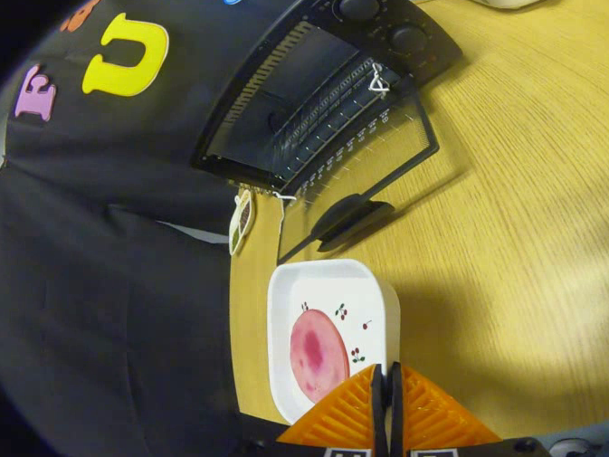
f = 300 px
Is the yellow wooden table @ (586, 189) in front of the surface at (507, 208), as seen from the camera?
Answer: yes
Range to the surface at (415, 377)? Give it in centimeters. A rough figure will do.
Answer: about 11cm
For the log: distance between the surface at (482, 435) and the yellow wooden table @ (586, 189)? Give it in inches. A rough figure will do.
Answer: about 7in
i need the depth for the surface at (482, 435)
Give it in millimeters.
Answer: about 59mm
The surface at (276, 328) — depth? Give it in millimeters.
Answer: about 253mm
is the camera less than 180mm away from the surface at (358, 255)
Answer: no
